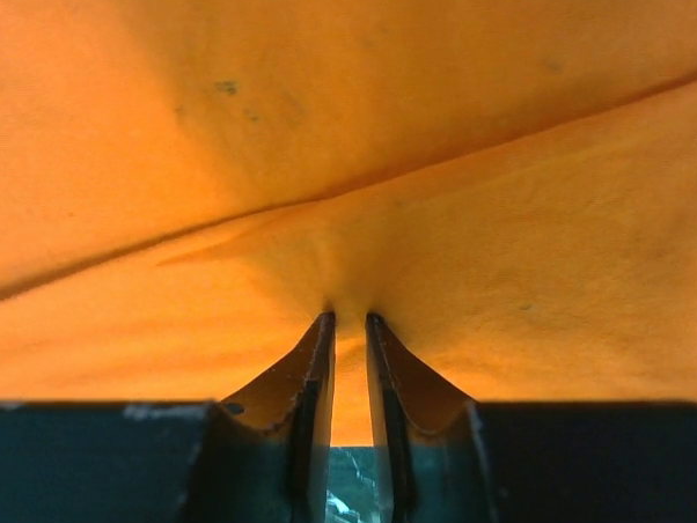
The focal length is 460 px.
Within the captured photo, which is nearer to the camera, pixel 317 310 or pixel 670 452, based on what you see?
pixel 670 452

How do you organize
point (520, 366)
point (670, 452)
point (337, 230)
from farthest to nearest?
point (520, 366) > point (337, 230) > point (670, 452)

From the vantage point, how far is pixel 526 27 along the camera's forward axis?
95 millimetres

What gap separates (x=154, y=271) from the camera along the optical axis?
0.150 metres

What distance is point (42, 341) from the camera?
179 millimetres

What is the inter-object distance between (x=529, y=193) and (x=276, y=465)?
0.095 meters

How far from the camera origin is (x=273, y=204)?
0.436 ft

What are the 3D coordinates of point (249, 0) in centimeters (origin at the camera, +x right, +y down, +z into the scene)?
(-2.2, -5.8, 10.0)

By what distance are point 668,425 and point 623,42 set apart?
0.091 m

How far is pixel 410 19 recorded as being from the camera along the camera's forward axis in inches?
3.84

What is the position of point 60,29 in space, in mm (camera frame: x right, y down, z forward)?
(-69, -56, 109)

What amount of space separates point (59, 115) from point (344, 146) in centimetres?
7.8

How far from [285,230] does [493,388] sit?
9.2cm

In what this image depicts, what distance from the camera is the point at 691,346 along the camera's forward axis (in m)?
0.138

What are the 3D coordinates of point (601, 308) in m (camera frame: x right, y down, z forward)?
(0.077, 0.014, 0.135)

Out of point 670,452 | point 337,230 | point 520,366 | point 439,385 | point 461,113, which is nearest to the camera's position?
point 670,452

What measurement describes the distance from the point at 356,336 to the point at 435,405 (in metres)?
0.079

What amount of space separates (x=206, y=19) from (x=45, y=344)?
14.6 centimetres

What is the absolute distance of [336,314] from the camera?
0.146 metres

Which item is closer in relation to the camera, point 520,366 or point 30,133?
point 30,133

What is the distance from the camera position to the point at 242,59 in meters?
0.109

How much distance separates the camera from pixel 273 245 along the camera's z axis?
13.7 cm

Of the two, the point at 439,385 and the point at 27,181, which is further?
the point at 27,181
